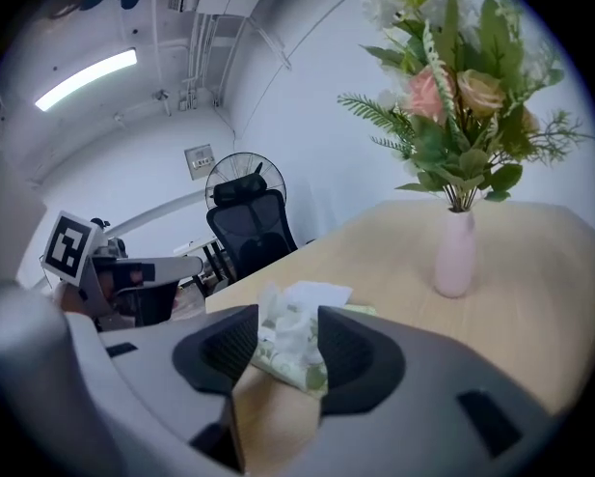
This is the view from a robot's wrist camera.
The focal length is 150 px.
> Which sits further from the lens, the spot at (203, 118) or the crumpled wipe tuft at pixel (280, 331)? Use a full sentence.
From the camera's viewpoint, the farther of the crumpled wipe tuft at pixel (280, 331) and the spot at (203, 118) is the spot at (203, 118).
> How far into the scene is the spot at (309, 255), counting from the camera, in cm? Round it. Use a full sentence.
The camera sees the spot at (309, 255) at a depth of 43 centimetres.
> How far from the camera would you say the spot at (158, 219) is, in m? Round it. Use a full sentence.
In camera coordinates, the spot at (158, 219) has a depth of 1.78 metres.
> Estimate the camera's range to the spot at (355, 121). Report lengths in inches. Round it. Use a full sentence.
The camera is separated from the spot at (355, 121) by 28 inches.
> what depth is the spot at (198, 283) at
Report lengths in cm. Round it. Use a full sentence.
The spot at (198, 283) sits 161 centimetres from the camera.
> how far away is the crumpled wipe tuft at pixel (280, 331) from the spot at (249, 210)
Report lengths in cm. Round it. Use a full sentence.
Measured in 3D, the distance from the spot at (249, 210) to the crumpled wipe tuft at pixel (280, 331) is 89 centimetres.
